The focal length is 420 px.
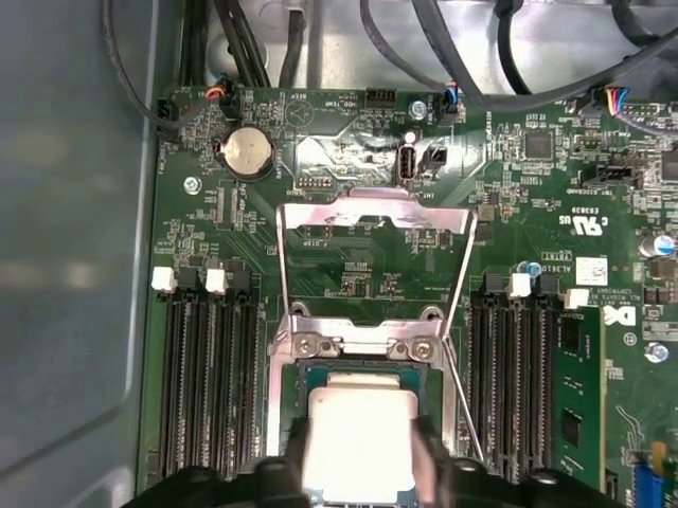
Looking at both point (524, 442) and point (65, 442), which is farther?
point (524, 442)

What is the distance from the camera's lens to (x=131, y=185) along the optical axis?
16.5cm

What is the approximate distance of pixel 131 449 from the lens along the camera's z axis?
16.7 centimetres

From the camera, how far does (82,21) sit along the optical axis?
13.1cm

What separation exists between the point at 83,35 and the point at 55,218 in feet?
0.196

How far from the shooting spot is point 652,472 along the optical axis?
0.162m

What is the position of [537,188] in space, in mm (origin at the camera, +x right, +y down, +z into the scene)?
(85, -29, 176)

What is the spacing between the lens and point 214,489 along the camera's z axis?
95 millimetres

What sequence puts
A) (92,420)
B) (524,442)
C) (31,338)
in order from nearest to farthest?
(31,338) < (92,420) < (524,442)

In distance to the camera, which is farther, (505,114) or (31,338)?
(505,114)

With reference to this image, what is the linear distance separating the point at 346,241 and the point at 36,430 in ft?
0.392

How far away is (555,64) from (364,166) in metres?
0.105

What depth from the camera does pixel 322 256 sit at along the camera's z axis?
0.175m

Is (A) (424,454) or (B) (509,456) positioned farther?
(B) (509,456)

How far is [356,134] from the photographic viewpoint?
17.9 centimetres

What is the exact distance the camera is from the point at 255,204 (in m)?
0.177

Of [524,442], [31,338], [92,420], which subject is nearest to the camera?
[31,338]

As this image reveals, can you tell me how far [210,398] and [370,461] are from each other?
6.8 cm

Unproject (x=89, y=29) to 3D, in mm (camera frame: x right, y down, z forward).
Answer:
(-80, -74, 134)

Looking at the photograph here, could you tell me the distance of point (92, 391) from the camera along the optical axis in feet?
0.465

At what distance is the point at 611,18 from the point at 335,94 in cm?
13.8

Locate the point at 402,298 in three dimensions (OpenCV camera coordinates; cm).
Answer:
(2.7, 1.7, 17.4)

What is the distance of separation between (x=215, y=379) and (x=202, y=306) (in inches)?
1.18
